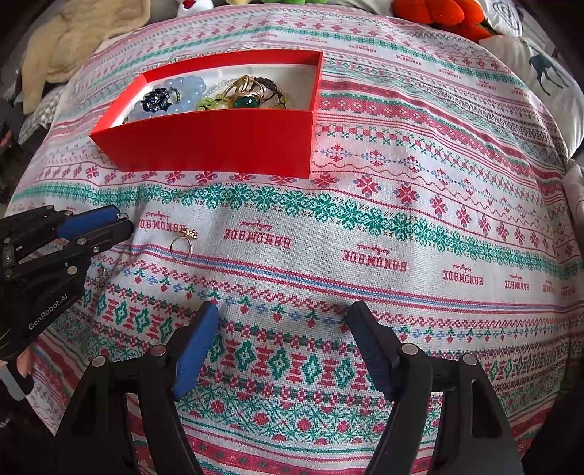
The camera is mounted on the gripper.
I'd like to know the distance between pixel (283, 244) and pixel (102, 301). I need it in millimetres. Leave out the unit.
130
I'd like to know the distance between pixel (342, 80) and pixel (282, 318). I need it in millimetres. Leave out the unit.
222
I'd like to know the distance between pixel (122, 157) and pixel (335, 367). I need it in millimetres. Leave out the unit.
218
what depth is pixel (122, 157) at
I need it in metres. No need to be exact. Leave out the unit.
0.14
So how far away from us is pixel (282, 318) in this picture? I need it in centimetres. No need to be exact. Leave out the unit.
12
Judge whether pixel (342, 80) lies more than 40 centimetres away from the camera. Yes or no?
no
